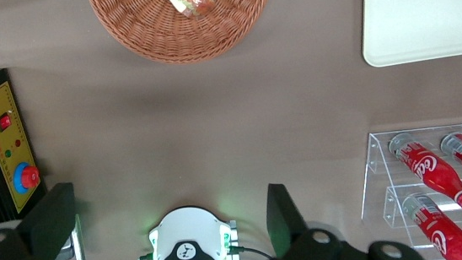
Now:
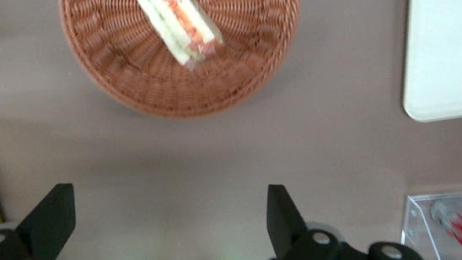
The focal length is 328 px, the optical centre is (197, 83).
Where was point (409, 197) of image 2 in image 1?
[371, 135]
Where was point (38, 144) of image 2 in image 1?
[62, 91]
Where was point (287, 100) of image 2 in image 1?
[268, 51]
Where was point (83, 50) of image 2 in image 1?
[101, 8]
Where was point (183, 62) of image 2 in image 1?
[181, 11]
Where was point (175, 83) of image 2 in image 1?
[175, 37]
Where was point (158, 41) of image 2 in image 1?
[161, 2]
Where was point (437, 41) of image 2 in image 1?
[388, 0]
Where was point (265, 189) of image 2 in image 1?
[251, 128]
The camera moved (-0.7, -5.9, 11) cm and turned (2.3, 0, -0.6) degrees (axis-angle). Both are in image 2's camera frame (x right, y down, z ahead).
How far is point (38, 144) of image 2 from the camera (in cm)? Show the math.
Match in image 1: (62, 91)
Lens distortion: small
Corrected for the turn = (62, 91) rotated by (-2.3, 0, 0.6) degrees = (62, 103)
Shift in y = 103 − 144 = -41 px
Pixels from centre = 103 − 83 = 20 px
Depth = (focal length × move down − pixels from centre × move ahead) ÷ shift = (328 × (-5.9) − 20 × 11) ÷ (-41) = (-1935.2 − 220) ÷ (-41) = -2155.2 ÷ (-41) = 52.6 cm
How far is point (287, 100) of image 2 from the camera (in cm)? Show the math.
Match in image 1: (268, 51)
Lens distortion: small
Corrected for the turn = (268, 51) rotated by (-2.3, 0, 0.6) degrees = (268, 65)
Shift in y = 65 − 100 = -35 px
Pixels from centre = 65 − 83 = -18 px
Depth = (focal length × move down − pixels from centre × move ahead) ÷ shift = (328 × (-5.9) − (-18) × 11) ÷ (-35) = (-1935.2 − (-198)) ÷ (-35) = -1737.2 ÷ (-35) = 49.6 cm
